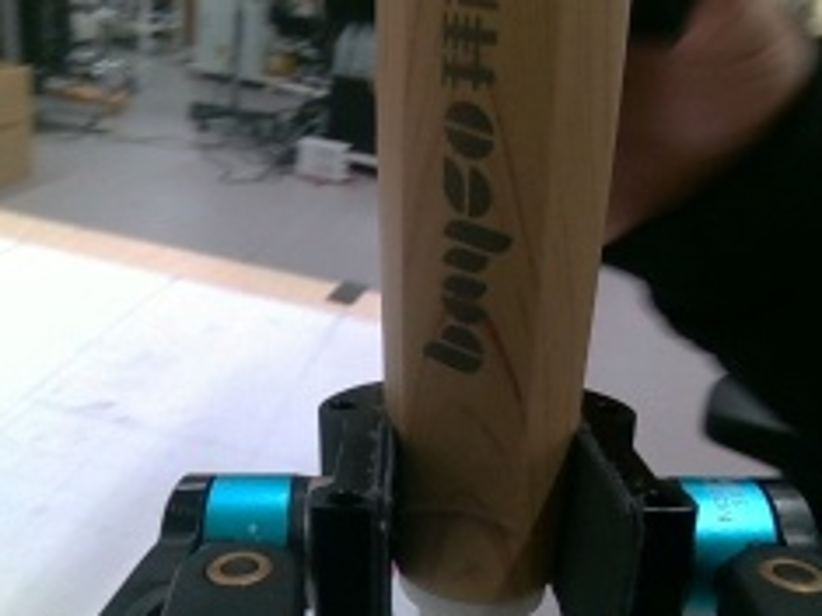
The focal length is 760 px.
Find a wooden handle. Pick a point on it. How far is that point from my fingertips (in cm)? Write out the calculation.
Where the fingertips would meet: pixel (460, 462), depth: about 11.4 cm
Wooden handle: pixel (501, 61), depth: about 7.4 cm
Forward = object depth - fingertip depth = 7.4 - 11.4 = -4.0 cm
Right of the fingertips: about 0.1 cm
Down from the fingertips: about -4.2 cm
Straight-line distance = sqrt(forward^2 + right^2 + down^2) = sqrt((-4.0)^2 + 0.1^2 + (-4.2)^2) = 5.8 cm
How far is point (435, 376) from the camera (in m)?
0.088
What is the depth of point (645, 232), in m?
0.216
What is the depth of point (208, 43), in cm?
404.0
